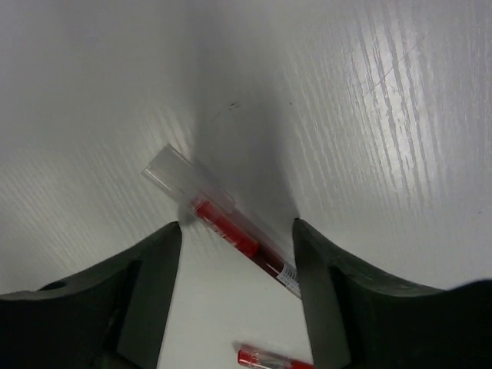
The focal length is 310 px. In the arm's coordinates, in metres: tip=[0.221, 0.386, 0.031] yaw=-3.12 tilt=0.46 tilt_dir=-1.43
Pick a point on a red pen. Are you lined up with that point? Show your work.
Red pen: pixel (250, 357)
Where the gripper would land: (236, 226)
Gap right in the image ≈ 0.005 m
Gap up in the image ≈ -0.098 m
Image right, in the arm's axes = (cos(yaw), sin(yaw)) = (cos(-3.12), sin(-3.12)) = (-1.000, -0.022)
Image up, in the arm's axes = (-sin(yaw), cos(yaw)) = (0.022, -1.000)
Move = gap right × image right + gap up × image up = 0.005 × (-1.000, -0.022) + (-0.098) × (0.022, -1.000) = (-0.007, 0.098) m
Goal = tip + move = (0.221, 0.386) + (-0.007, 0.098) = (0.214, 0.484) m
Distance to move = √((-0.007)² + 0.098²) = 0.098 m
Lined up (within 0.02 m)? 0.098 ≥ 0.02, so no
